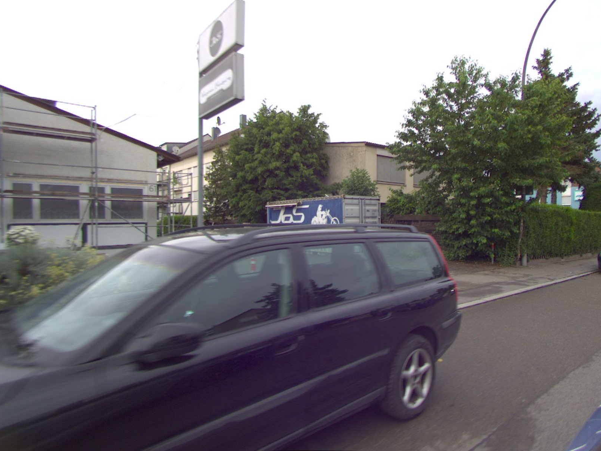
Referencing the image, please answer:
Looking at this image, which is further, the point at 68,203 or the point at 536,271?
the point at 68,203

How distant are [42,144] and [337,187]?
14.4m

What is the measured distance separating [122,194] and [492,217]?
13.2m

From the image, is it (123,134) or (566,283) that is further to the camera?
(123,134)

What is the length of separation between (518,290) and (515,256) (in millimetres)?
5531

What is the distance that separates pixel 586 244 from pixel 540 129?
33.0 feet

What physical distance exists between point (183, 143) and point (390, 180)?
118ft

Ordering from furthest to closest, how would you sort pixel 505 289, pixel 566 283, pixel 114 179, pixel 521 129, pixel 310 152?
pixel 310 152
pixel 114 179
pixel 521 129
pixel 566 283
pixel 505 289

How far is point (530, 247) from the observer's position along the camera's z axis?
525 inches

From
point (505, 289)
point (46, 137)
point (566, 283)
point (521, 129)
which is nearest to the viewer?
point (505, 289)

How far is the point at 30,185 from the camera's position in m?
13.0

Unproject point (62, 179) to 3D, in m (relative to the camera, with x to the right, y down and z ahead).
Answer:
(-8.45, -1.57, 13.51)

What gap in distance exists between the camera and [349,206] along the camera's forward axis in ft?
52.6

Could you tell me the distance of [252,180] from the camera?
2380 cm

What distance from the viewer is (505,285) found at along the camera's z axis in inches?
353

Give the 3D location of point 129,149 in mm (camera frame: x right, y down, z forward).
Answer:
(-6718, -2871, 14846)

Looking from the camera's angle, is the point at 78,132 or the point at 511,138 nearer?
the point at 511,138

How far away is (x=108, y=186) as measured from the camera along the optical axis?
14455mm

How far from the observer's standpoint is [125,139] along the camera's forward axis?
581 inches

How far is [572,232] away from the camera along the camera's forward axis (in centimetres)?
1612

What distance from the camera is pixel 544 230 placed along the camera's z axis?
46.6 ft

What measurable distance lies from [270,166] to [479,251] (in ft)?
39.4

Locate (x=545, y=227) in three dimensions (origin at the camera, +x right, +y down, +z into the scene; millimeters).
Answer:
(9585, 64, 14239)
